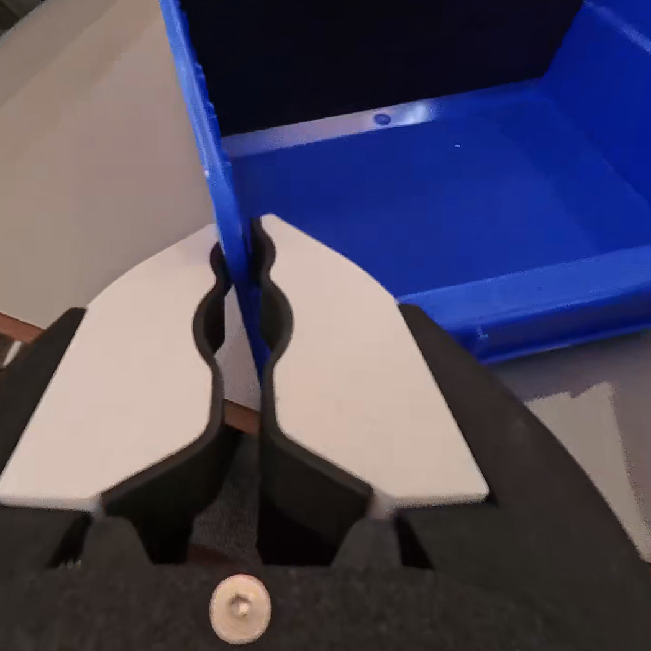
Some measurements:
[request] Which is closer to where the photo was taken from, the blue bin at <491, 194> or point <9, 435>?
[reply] point <9, 435>
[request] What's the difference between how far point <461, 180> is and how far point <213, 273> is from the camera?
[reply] 14.5 centimeters
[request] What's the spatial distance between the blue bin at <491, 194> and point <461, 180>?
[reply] 1.5 centimeters
